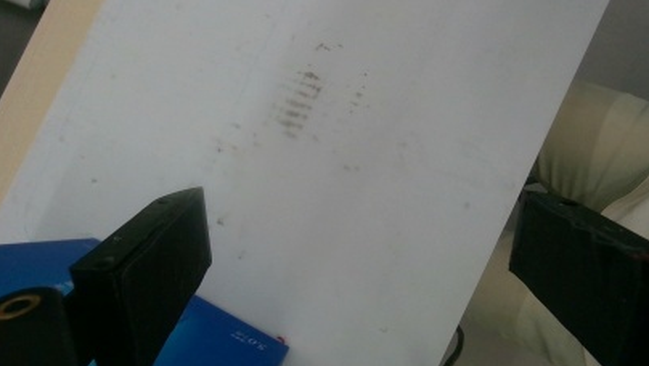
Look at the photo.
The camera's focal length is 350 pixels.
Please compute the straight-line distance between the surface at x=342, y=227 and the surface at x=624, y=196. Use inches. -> The surface at x=342, y=227 and the surface at x=624, y=196 sit about 14.0 in from each other.
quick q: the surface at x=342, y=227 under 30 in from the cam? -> yes
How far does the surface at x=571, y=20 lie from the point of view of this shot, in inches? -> The surface at x=571, y=20 sits 13.5 in from the camera.
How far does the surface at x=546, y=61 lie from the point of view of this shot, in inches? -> In this image, the depth of the surface at x=546, y=61 is roughly 13.5 in.
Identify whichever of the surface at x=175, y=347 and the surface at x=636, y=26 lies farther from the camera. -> Comparing the surface at x=636, y=26 and the surface at x=175, y=347, the more distant object is the surface at x=636, y=26.
